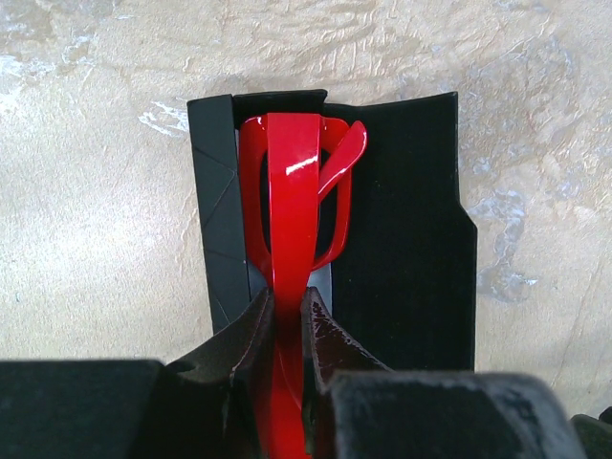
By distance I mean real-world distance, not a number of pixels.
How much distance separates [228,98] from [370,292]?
0.349 ft

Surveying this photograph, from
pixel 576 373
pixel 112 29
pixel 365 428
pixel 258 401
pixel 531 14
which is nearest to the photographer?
pixel 365 428

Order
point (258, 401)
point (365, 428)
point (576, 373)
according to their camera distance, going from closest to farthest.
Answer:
point (365, 428) → point (258, 401) → point (576, 373)

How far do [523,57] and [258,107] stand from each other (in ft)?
0.424

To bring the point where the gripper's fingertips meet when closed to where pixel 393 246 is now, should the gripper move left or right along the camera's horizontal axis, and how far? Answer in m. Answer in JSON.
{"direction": "right", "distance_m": 0.047}

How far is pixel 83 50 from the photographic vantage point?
0.152 meters

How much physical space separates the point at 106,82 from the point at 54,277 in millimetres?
87

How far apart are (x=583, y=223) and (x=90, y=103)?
0.242m

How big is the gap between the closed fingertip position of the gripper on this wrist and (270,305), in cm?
2.7

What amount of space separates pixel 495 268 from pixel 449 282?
0.027m

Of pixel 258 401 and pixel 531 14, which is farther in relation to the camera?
pixel 531 14

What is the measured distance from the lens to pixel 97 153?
15.7 cm

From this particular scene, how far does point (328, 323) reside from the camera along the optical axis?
0.103 metres

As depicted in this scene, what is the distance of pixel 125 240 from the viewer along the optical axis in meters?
0.163

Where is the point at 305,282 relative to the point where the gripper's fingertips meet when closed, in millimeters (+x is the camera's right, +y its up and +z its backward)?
(6, 7, 16)

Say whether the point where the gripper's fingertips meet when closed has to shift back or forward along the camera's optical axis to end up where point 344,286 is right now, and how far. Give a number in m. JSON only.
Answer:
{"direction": "forward", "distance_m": 0.029}

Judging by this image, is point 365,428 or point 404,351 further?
point 404,351

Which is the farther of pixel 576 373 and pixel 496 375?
pixel 576 373

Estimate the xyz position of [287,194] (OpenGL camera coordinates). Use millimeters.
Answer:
(-8, 13, -125)

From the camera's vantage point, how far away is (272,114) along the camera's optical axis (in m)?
0.123

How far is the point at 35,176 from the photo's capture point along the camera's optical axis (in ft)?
0.509

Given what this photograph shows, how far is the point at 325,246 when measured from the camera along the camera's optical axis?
0.525ft

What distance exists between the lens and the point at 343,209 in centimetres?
15.1

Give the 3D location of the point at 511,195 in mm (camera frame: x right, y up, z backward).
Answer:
(99, 19, -183)

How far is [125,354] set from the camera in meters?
0.169

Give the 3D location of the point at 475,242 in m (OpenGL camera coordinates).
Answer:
(0.081, -0.005, -0.181)
